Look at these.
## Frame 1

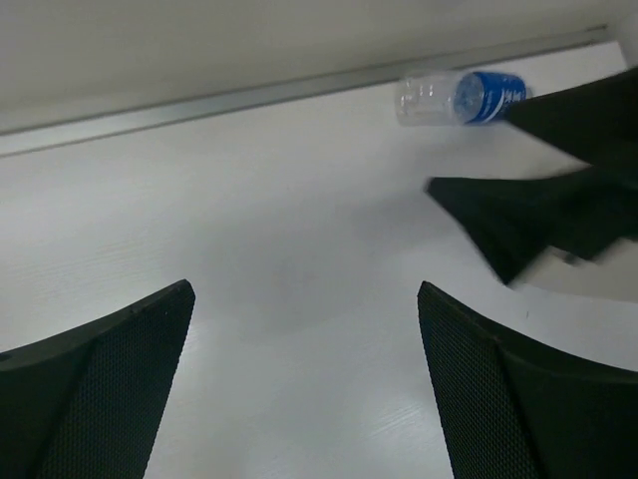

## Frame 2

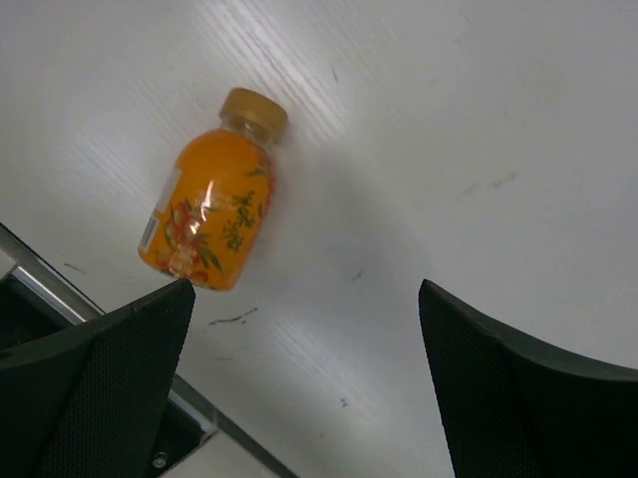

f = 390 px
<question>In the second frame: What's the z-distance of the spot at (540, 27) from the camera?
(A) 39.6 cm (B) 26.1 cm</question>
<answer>(B) 26.1 cm</answer>
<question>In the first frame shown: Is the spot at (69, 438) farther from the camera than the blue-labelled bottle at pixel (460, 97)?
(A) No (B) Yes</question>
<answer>(A) No</answer>
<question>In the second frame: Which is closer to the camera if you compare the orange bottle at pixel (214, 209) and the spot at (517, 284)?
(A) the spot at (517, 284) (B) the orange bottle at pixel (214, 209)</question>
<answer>(B) the orange bottle at pixel (214, 209)</answer>
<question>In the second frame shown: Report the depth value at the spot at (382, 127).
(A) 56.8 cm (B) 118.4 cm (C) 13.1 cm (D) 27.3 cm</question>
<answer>(D) 27.3 cm</answer>
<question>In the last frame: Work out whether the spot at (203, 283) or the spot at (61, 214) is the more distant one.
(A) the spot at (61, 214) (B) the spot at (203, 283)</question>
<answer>(A) the spot at (61, 214)</answer>
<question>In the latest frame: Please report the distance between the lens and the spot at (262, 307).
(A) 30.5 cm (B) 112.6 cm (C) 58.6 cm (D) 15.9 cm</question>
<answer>(A) 30.5 cm</answer>
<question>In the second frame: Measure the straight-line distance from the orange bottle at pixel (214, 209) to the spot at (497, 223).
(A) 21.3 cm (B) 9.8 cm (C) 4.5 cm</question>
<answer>(A) 21.3 cm</answer>
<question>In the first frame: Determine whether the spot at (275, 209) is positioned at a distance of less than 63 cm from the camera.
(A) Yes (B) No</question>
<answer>(A) Yes</answer>
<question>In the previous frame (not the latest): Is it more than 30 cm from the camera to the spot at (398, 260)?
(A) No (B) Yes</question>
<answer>(B) Yes</answer>
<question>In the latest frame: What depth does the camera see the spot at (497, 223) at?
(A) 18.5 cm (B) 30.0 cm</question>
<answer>(B) 30.0 cm</answer>
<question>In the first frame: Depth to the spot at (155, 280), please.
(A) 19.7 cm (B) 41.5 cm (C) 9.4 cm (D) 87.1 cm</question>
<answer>(B) 41.5 cm</answer>
